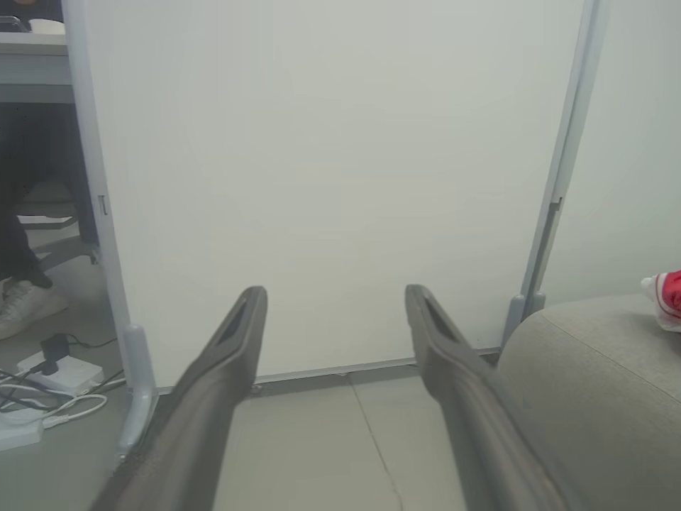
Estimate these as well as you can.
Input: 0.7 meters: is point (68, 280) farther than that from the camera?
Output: Yes.
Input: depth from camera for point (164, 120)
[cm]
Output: About 55.4 centimeters.
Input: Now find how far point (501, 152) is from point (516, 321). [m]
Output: About 0.458 meters.
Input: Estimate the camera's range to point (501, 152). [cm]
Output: About 75.0 centimeters.
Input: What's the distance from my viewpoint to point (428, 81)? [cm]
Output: About 64.7 centimeters.
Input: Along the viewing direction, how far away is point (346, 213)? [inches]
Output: About 27.6 inches.
